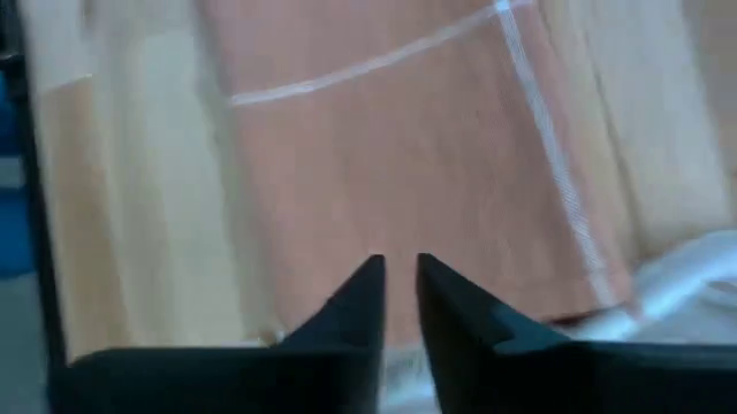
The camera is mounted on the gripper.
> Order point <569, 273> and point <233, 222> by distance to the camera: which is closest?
Point <569, 273> is nearer the lens.
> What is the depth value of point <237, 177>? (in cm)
About 22.8 centimeters.
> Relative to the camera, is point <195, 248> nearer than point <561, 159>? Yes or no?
no
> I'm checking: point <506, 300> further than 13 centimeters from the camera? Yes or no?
yes
